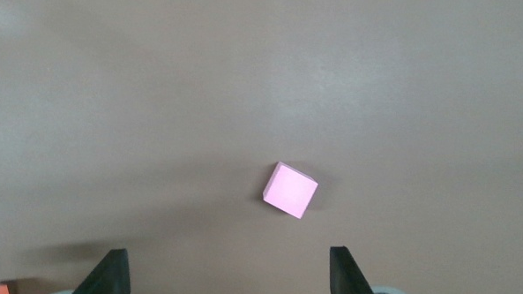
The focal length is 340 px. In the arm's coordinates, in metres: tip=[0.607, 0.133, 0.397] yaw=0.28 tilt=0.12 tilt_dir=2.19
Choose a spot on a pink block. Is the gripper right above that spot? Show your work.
Pink block: at (289, 190)
Going straight down, the gripper lands at: (254, 162)
Gap right in the image ≈ 0.053 m
Gap up in the image ≈ -0.036 m
Image right, in the arm's axes = (cos(yaw), sin(yaw)) = (cos(0.28), sin(0.28)) = (0.961, 0.276)
Image up, in the arm's axes = (-sin(yaw), cos(yaw)) = (-0.276, 0.961)
Move = gap right × image right + gap up × image up = 0.053 × (0.961, 0.276) + (-0.036) × (-0.276, 0.961) = (0.061, -0.020) m
Target = tip + move = (0.607, 0.133) + (0.061, -0.020) = (0.668, 0.113) m
Distance to move = √(0.061² + (-0.020)²) = 0.064 m
Lined up (within 0.02 m)? 0.064 ≥ 0.02, so no
